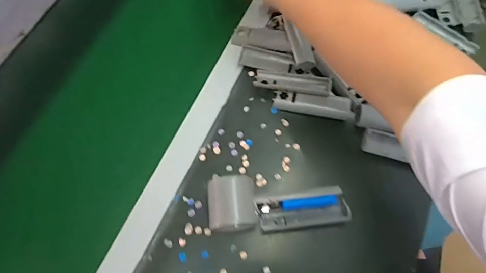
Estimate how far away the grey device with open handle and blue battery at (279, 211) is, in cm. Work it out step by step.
Endpoints: (207, 204), (348, 205)
True size ≈ 16.7 cm
Size in the image = √((348 − 207)² + (205 − 204)²) = 141 px
Focal length ≈ 330 px
Depth = focal length × true size ÷ size in the image = 330 × 16.7 ÷ 141 = 39.1 cm
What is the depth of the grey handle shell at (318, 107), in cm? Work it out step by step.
Endpoints: (272, 100), (355, 114)
True size ≈ 11.6 cm
Size in the image = √((355 − 272)² + (114 − 100)²) = 84 px
Depth = focal length × true size ÷ size in the image = 330 × 11.6 ÷ 84 = 45.6 cm
